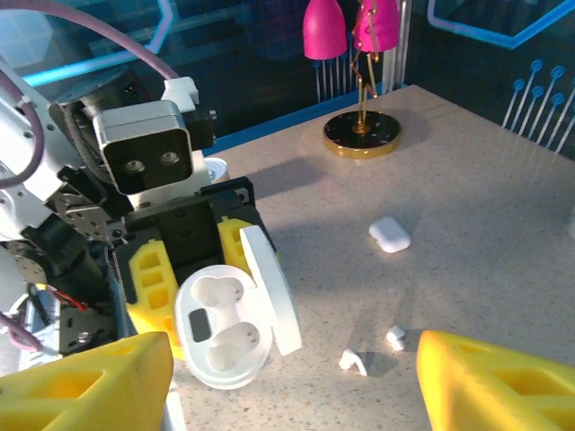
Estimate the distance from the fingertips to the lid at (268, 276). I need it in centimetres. about 4.8cm
